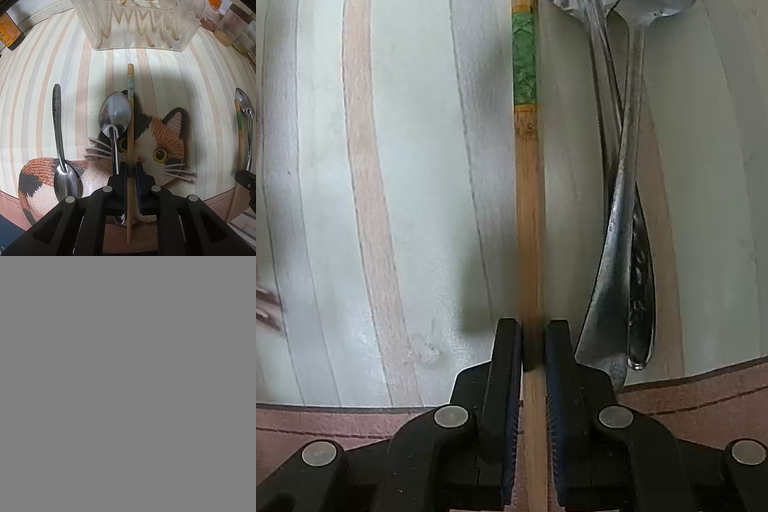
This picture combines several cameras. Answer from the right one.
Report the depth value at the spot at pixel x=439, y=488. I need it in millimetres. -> Estimated at 64 mm.
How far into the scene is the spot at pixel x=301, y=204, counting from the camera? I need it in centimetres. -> Looks like 11.8 cm.
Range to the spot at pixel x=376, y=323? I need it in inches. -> 4.6 in.
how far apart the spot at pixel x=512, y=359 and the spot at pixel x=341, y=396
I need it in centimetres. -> Just about 6.0 cm.
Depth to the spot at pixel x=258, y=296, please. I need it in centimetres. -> Roughly 12.2 cm.
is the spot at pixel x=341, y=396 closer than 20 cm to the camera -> yes
